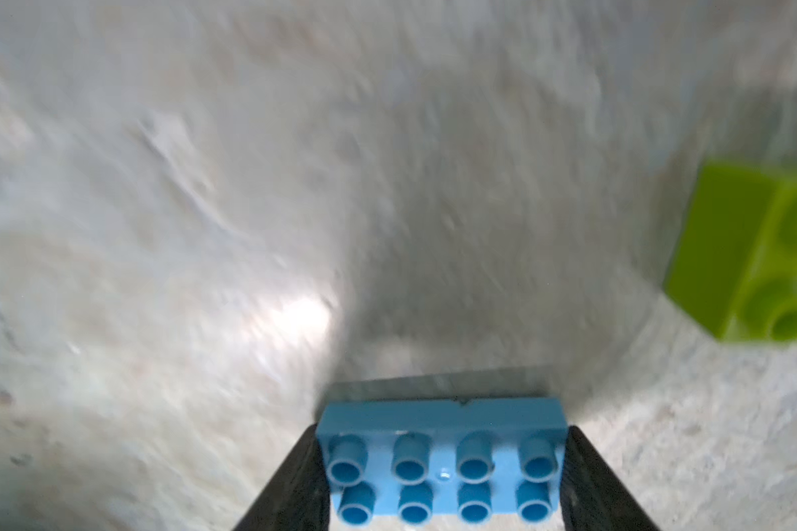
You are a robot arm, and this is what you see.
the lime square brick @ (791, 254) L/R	Right.
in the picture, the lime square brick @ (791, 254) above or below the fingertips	Above.
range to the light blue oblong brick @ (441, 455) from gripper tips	0.7 centimetres.
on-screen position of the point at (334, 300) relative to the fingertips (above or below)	Above.
